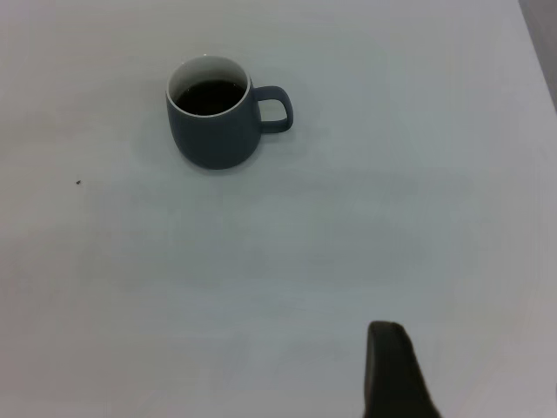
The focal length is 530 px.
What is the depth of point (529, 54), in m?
0.634
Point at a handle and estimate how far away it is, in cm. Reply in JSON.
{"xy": [277, 111], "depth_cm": 59.2}
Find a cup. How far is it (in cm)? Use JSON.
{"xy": [212, 117], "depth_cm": 48.1}
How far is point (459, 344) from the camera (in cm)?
46.8
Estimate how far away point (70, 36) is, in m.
0.645
